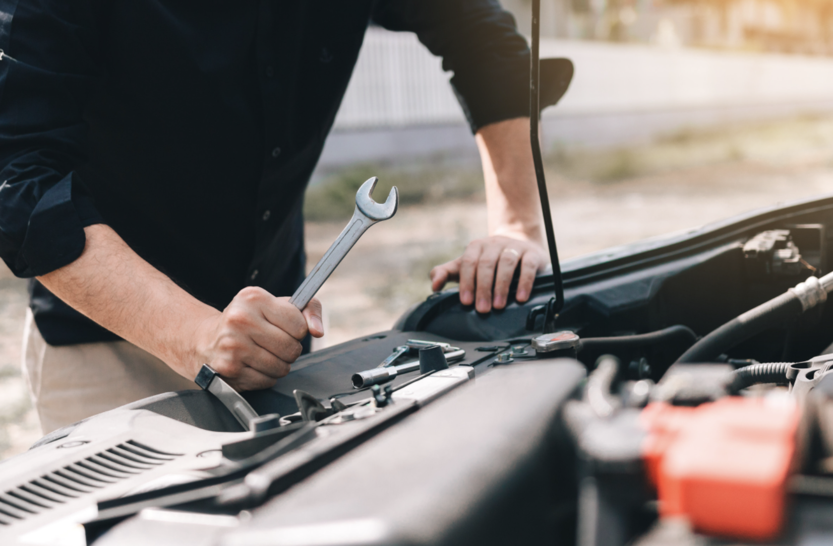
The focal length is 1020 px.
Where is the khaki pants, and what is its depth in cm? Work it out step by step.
Location: (89, 378)
Edge pixels: (24, 374), (192, 381)
Size in pixels = √((192 - 24)² + (381 - 374)²) = 168 px
True size ≈ 19.1 cm
Depth = focal length · true size / size in pixels = 1020 · 19.1 / 168 = 116.0 cm
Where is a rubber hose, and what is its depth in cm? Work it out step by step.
Location: (744, 328)
Edge pixels: (677, 361), (799, 299)
Size in pixels = √((799 - 677)² + (361 - 299)²) = 137 px
True size ≈ 11.9 cm
Depth = focal length · true size / size in pixels = 1020 · 11.9 / 137 = 88.6 cm
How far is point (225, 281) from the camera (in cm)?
119.0
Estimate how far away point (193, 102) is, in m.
1.059
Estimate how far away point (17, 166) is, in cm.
88.5
